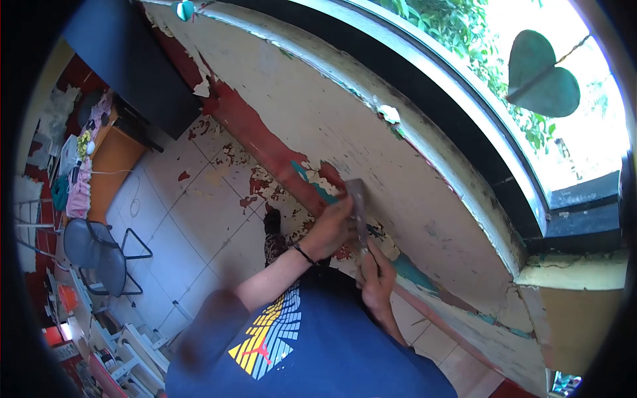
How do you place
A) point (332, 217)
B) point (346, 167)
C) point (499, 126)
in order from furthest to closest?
point (332, 217), point (346, 167), point (499, 126)

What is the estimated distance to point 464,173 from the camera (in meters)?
0.157

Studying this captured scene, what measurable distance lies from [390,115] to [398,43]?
7.1 centimetres

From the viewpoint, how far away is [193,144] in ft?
4.935

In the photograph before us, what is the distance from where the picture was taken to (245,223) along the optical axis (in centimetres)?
145.4

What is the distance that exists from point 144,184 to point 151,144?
0.429 m

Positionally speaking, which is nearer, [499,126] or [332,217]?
[499,126]

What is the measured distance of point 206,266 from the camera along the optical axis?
1.375 metres

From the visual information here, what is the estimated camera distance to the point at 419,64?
0.126 metres

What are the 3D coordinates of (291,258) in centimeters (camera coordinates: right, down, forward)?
(-6.3, 11.2, 36.9)

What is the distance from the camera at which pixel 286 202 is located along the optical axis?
1.504 metres

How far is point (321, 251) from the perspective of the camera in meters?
0.360

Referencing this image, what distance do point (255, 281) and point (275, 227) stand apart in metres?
1.137

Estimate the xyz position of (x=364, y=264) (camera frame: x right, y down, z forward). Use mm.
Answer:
(68, 111, 333)

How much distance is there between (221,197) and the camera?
1458 mm

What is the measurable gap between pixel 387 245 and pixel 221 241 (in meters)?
1.408

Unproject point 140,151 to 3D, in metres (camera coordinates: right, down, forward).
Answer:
(-1.957, -0.511, 1.434)

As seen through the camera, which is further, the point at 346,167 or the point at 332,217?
the point at 332,217

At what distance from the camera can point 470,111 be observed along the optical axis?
0.125 meters

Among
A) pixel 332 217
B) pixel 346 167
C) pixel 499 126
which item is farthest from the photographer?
pixel 332 217

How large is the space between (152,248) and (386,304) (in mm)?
1998

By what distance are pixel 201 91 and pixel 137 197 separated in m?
1.662
